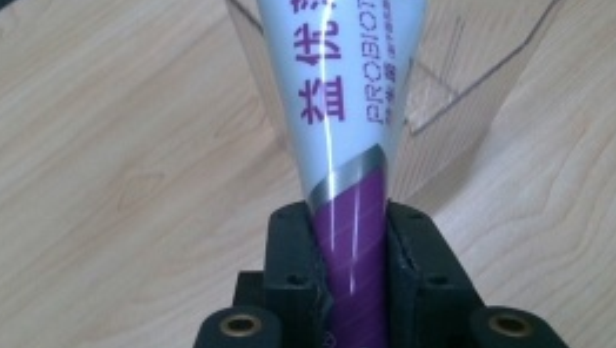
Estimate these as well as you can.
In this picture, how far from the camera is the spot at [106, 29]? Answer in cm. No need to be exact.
35
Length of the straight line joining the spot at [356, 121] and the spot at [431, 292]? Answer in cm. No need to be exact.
3
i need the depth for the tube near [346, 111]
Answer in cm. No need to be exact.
9
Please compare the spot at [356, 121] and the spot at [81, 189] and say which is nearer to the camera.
spot at [356, 121]
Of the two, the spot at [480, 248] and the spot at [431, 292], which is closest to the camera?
spot at [431, 292]
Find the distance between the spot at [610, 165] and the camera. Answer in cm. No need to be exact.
28
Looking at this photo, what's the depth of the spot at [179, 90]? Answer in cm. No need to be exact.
32
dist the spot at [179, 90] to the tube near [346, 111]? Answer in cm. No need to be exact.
25
